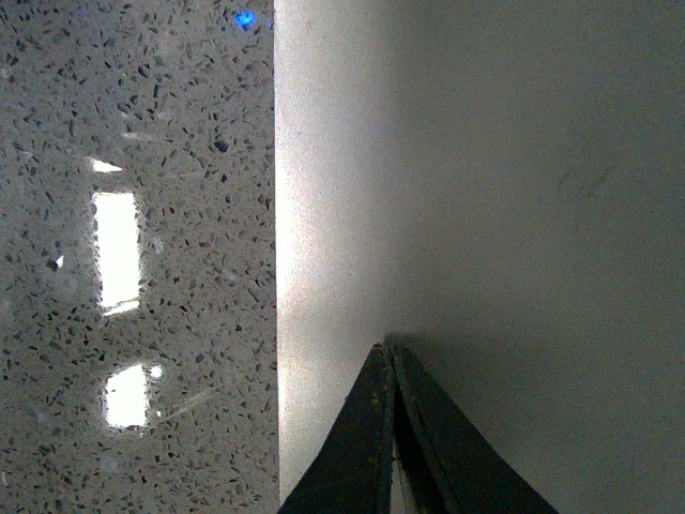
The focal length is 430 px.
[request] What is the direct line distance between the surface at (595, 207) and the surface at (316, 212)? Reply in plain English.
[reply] In the real scene, the surface at (595, 207) and the surface at (316, 212) are separated by 68 millimeters, point to point.
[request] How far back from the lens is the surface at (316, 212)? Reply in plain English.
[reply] As far as I can tell, the surface at (316, 212) is 106 millimeters from the camera.
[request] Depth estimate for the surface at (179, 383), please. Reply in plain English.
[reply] The estimated depth of the surface at (179, 383) from the camera is 123 millimeters.
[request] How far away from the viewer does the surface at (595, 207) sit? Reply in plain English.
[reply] Looking through the camera, the surface at (595, 207) is about 102 millimeters away.
